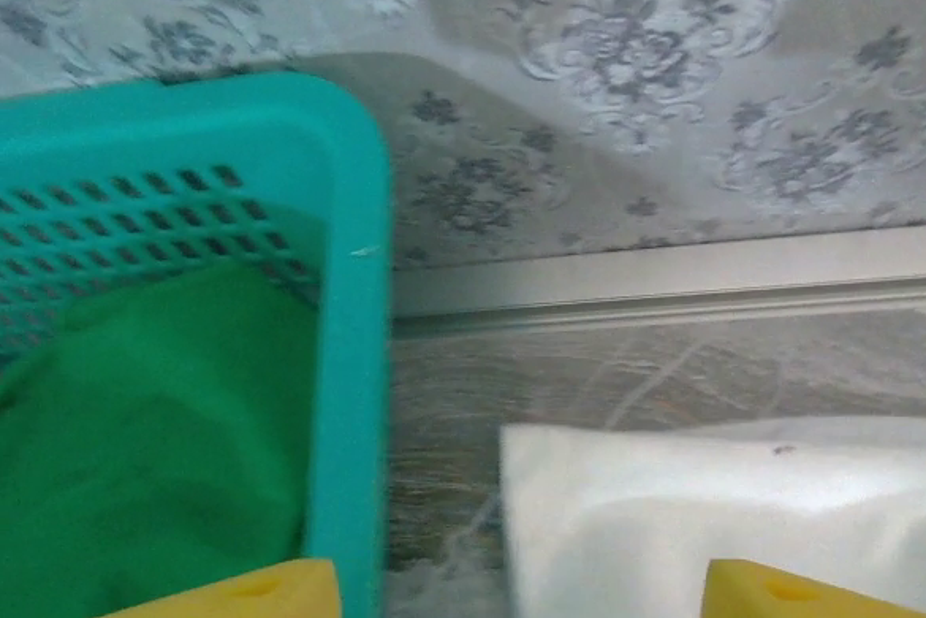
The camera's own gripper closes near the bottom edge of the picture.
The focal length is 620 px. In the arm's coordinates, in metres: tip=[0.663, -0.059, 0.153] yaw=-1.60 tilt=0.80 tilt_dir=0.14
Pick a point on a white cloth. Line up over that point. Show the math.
White cloth: at (618, 517)
Where the gripper would land: (582, 587)
Gap right in the picture: about 0.012 m
Gap up in the picture: about 0.022 m
Picture right, in the arm's axes = (cos(yaw), sin(yaw)) = (cos(-1.60), sin(-1.60)) = (-0.029, -1.000)
Picture up, in the arm's axes = (-sin(yaw), cos(yaw)) = (1.000, -0.029)
Move = gap right * picture right + gap up * picture up = 0.012 * (-0.029, -1.000) + 0.022 * (1.000, -0.029) = (0.022, -0.013) m
Target = tip + move = (0.663, -0.059) + (0.022, -0.013) = (0.685, -0.072) m
Length of the move = sqrt(0.022^2 + (-0.013)^2) = 0.026 m
Already lined up (within 0.02 m)? 0.026 >= 0.02, so no
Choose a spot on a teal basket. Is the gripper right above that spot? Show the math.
Teal basket: at (140, 181)
Where the gripper would land: (582, 587)
Gap right in the picture: about -0.110 m
Gap up in the picture: about 0.104 m
Picture right, in the arm's axes = (cos(yaw), sin(yaw)) = (cos(-1.60), sin(-1.60)) = (-0.029, -1.000)
Picture up, in the arm's axes = (-sin(yaw), cos(yaw)) = (1.000, -0.029)
Move = gap right * picture right + gap up * picture up = -0.110 * (-0.029, -1.000) + 0.104 * (1.000, -0.029) = (0.107, 0.107) m
Target = tip + move = (0.663, -0.059) + (0.107, 0.107) = (0.770, 0.048) m
Length of the move = sqrt(0.107^2 + 0.107^2) = 0.151 m
Lined up (within 0.02 m)? 0.151 >= 0.02, so no
